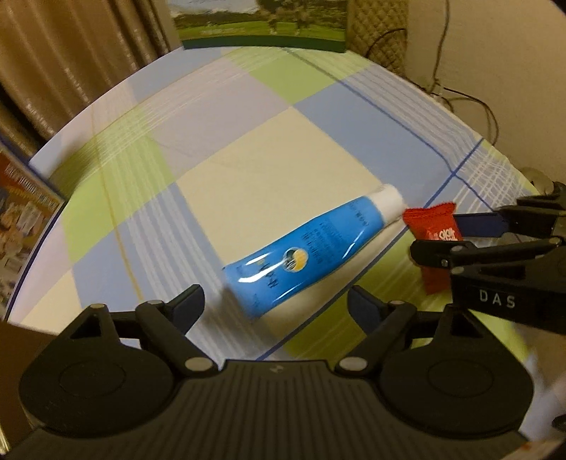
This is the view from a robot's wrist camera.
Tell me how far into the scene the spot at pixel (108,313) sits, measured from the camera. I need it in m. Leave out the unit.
0.079
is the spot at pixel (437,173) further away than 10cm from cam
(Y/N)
Y
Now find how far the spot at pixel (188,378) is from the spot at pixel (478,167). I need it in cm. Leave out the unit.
30.0
